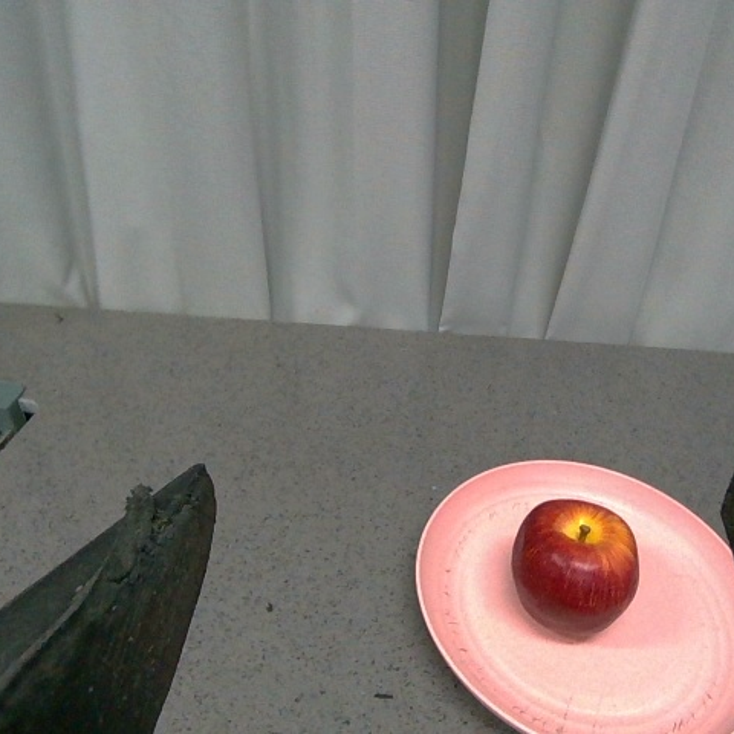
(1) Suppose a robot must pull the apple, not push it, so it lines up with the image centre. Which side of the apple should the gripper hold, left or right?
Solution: left
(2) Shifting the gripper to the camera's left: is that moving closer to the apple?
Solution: no
